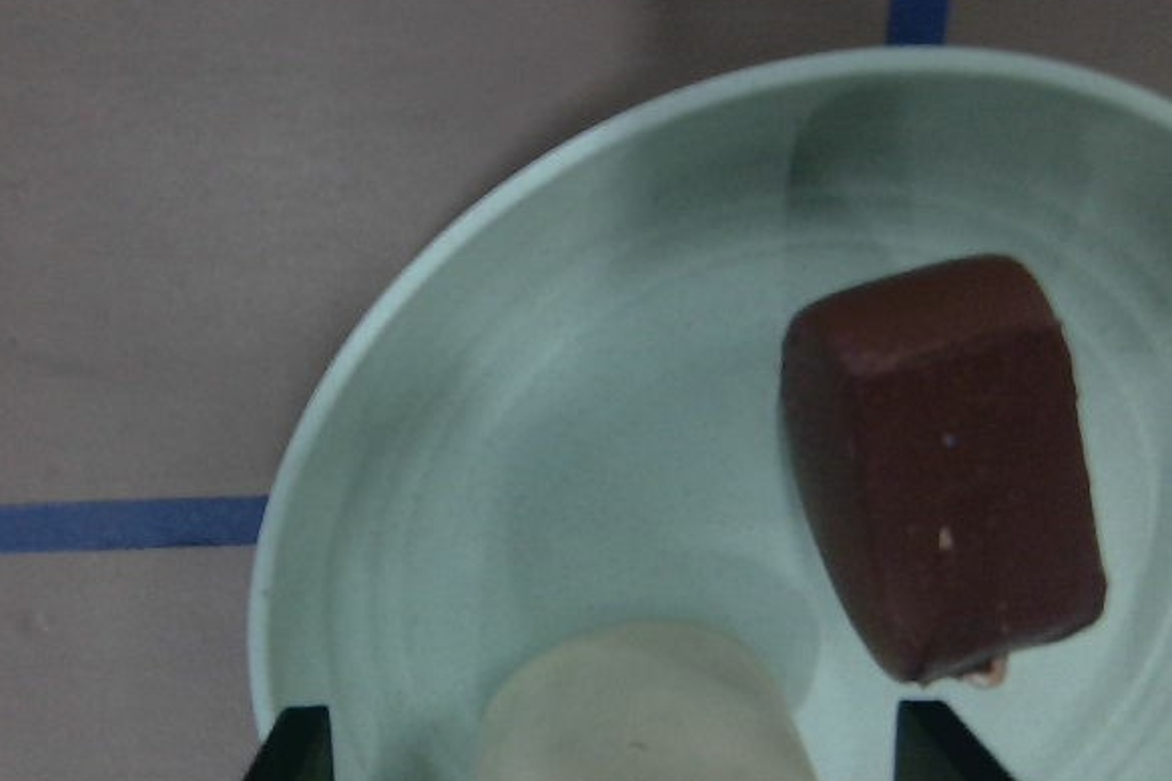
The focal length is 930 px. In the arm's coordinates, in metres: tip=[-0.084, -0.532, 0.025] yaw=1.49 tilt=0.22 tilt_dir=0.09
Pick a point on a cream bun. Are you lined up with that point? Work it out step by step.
Cream bun: at (641, 751)
Spot straight below the gripper: (607, 726)
Error right in the picture ≈ 0.004 m
Error up in the picture ≈ 0.006 m (as if seen from straight overhead; perspective puts the point's pixel below the landing spot)
Picture right, in the arm's axes = (cos(yaw), sin(yaw)) = (cos(1.49), sin(1.49)) = (0.081, 0.997)
Picture up, in the arm's axes = (-sin(yaw), cos(yaw)) = (-0.997, 0.081)
Move = error right · picture right + error up · picture up = 0.004 · (0.081, 0.997) + 0.006 · (-0.997, 0.081) = (-0.006, 0.004) m
Target = tip + move = (-0.084, -0.532) + (-0.006, 0.004) = (-0.090, -0.528) m
Distance to move = √((-0.006)² + 0.004²) = 0.007 m
Lined up (within 0.02 m)? 0.007 < 0.02, so yes
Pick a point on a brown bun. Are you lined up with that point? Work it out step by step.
Brown bun: at (942, 458)
Spot straight below the gripper: (607, 726)
Error right in the picture ≈ 0.043 m
Error up in the picture ≈ 0.057 m
Picture right, in the arm's axes = (cos(yaw), sin(yaw)) = (cos(1.49), sin(1.49)) = (0.081, 0.997)
Picture up, in the arm's axes = (-sin(yaw), cos(yaw)) = (-0.997, 0.081)
Move = error right · picture right + error up · picture up = 0.043 · (0.081, 0.997) + 0.057 · (-0.997, 0.081) = (-0.053, 0.047) m
Target = tip + move = (-0.084, -0.532) + (-0.053, 0.047) = (-0.137, -0.485) m
Distance to move = √((-0.053)² + 0.047²) = 0.071 m
Lined up (within 0.02 m)? 0.071 ≥ 0.02, so no
